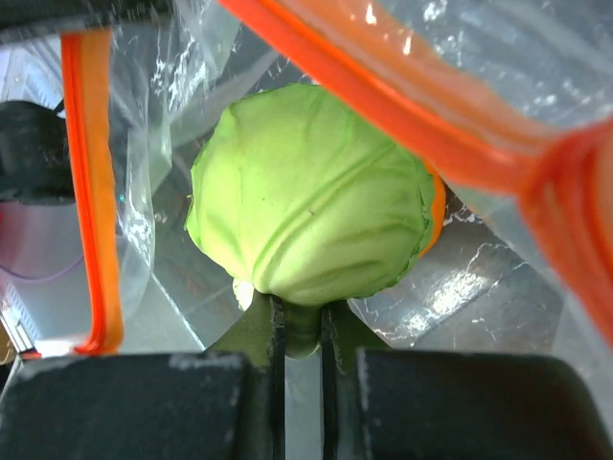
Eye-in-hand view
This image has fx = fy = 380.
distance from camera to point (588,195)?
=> 8.7 inches
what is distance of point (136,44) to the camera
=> 15.8 inches
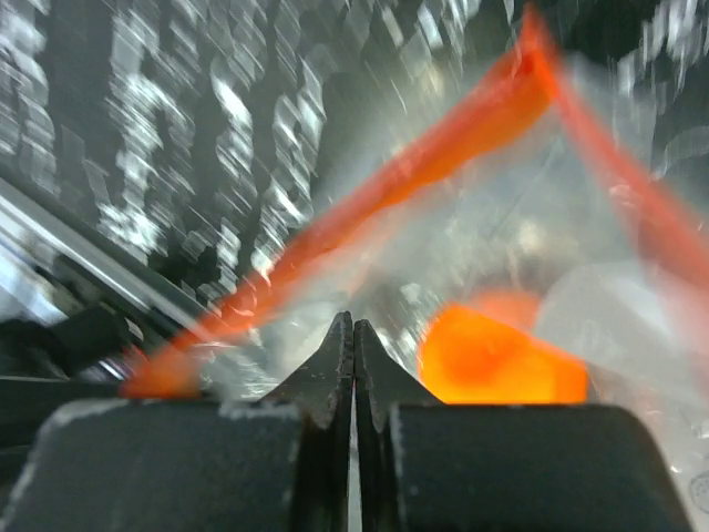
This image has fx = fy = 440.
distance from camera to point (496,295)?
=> 10.3 inches
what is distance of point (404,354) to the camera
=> 11.9 inches
